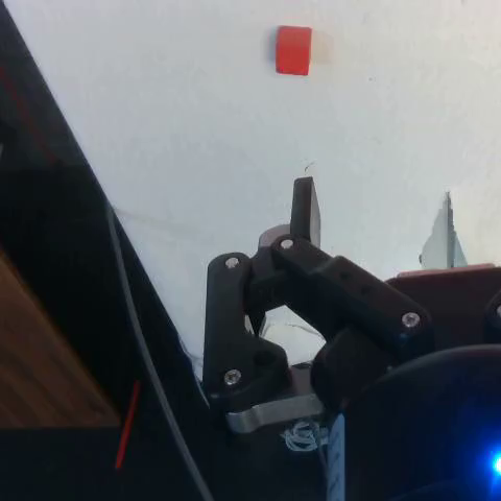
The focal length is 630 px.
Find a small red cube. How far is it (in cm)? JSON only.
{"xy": [294, 50], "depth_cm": 53.7}
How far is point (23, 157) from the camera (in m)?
1.208
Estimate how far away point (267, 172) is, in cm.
67.1
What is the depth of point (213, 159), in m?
0.660
